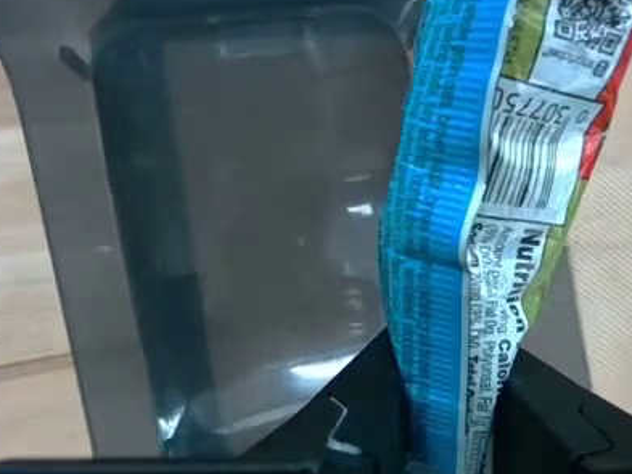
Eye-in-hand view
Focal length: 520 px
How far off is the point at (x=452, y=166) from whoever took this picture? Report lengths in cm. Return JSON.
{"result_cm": 7}
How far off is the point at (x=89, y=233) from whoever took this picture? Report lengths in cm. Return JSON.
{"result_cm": 20}
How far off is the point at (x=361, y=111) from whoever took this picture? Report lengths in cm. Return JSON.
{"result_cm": 21}
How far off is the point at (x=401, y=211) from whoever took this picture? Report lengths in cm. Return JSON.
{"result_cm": 7}
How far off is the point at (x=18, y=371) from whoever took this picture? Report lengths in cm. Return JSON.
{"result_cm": 20}
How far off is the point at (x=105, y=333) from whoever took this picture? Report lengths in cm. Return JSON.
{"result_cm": 20}
